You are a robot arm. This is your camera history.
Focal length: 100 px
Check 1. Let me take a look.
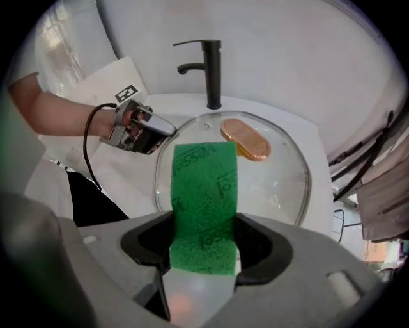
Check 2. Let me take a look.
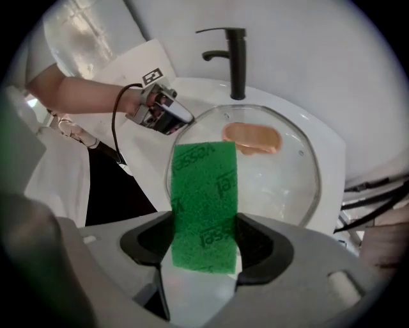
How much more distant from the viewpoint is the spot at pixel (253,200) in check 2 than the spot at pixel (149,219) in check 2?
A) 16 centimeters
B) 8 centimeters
B
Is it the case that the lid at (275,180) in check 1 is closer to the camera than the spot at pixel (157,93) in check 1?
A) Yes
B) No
A
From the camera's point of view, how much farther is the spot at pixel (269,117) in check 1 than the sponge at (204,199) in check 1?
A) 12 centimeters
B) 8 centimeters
A
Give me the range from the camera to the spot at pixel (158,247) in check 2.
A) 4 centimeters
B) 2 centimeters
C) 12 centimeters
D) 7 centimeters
D
